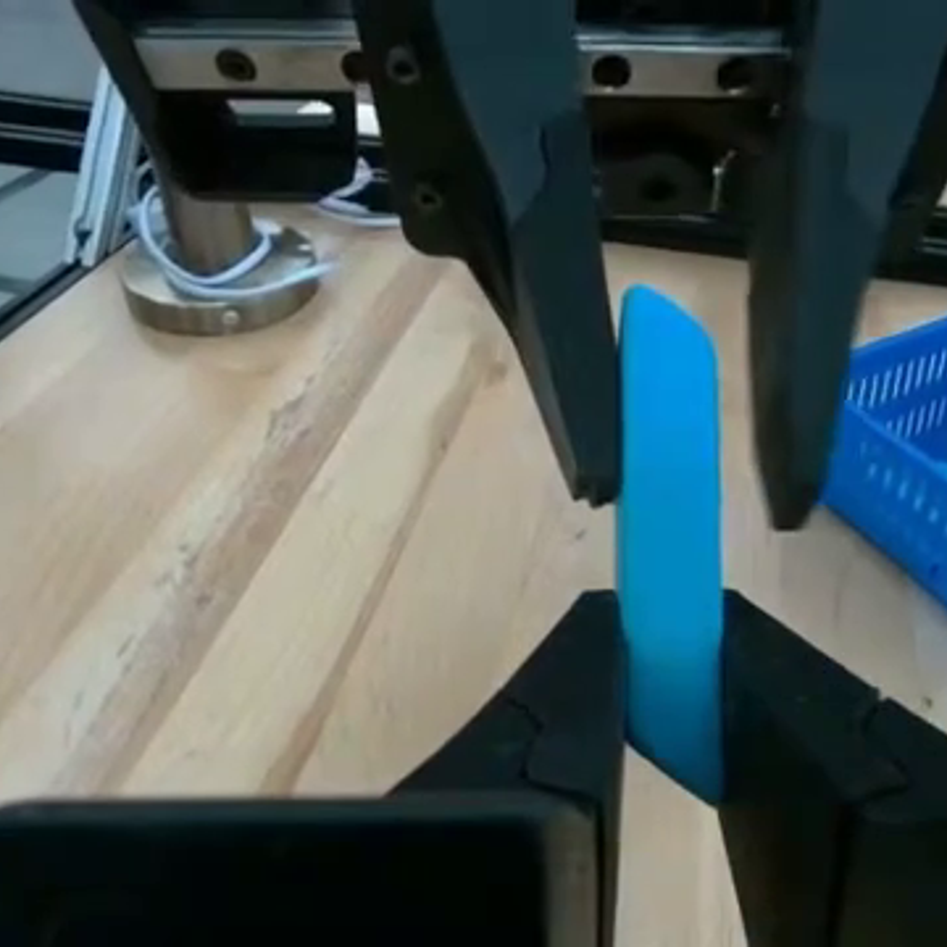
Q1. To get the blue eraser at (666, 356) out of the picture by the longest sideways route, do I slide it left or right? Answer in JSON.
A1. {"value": "left"}

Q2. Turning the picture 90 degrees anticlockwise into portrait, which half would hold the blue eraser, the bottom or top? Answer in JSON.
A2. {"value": "top"}

